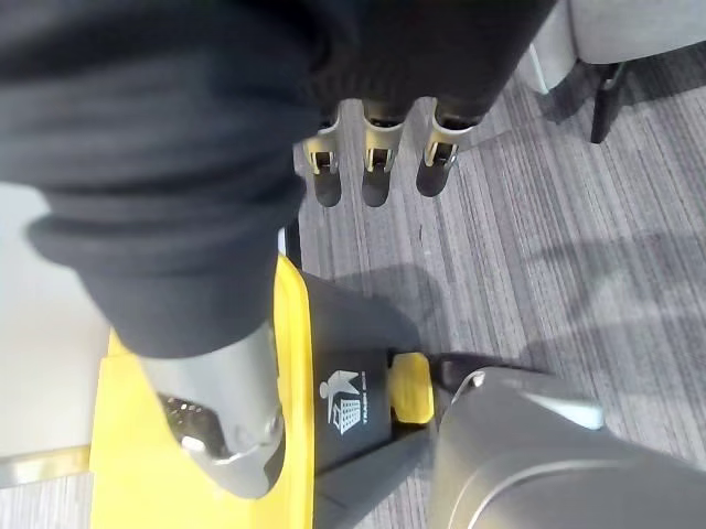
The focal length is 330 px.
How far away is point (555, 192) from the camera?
58.0 cm

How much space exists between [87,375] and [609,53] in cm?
72.5

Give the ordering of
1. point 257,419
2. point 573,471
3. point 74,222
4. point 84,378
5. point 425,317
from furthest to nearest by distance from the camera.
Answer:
point 425,317 → point 84,378 → point 573,471 → point 257,419 → point 74,222

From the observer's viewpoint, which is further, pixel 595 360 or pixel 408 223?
pixel 408 223

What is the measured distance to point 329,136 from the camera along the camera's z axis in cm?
12.5

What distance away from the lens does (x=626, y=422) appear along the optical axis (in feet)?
1.53

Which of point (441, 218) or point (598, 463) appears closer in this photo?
point (598, 463)

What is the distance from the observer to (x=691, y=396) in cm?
43.4

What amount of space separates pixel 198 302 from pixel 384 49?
52 mm

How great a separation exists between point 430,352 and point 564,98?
52.9 centimetres

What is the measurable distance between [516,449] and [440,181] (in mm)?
159

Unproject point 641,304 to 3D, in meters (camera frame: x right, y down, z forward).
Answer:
(0.438, 0.040, 0.485)

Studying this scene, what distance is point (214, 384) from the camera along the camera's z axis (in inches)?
2.68

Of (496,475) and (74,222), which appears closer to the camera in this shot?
(74,222)

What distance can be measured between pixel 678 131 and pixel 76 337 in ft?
3.08

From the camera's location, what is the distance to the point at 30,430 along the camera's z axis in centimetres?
39.2

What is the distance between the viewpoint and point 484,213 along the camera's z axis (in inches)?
25.33

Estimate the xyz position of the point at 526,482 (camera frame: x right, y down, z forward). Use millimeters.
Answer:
(89, 100, 161)

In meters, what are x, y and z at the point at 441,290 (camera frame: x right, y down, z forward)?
(0.195, 0.026, 0.662)

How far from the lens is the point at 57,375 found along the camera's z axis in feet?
1.41

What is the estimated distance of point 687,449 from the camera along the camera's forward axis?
42.3cm

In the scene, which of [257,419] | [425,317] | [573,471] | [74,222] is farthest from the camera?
[425,317]

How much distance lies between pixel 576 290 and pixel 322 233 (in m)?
0.59
